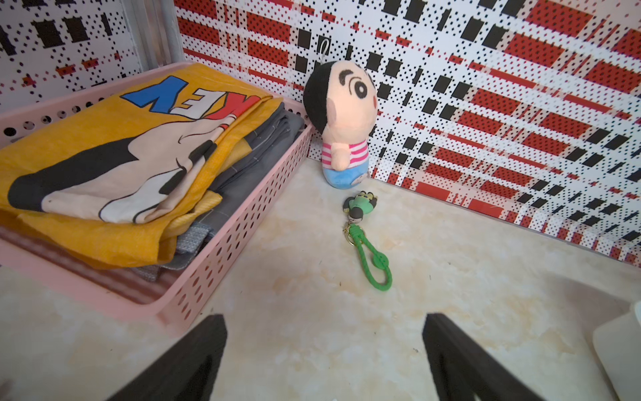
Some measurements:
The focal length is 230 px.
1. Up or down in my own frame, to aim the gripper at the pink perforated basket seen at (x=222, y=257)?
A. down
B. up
A. down
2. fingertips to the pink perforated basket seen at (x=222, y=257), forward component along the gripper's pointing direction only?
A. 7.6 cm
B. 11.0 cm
B. 11.0 cm
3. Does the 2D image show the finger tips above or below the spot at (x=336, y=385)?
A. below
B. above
B. above
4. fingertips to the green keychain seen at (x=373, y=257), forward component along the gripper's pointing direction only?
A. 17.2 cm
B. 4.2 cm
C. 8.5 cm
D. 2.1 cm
A. 17.2 cm
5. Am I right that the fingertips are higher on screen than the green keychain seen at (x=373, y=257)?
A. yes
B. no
B. no
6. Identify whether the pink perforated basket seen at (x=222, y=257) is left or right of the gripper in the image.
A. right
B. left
B. left
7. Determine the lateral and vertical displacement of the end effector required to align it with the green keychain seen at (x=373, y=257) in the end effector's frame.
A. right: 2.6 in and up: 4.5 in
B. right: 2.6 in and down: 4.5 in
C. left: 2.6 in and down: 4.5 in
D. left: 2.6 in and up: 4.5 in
B. right: 2.6 in and down: 4.5 in
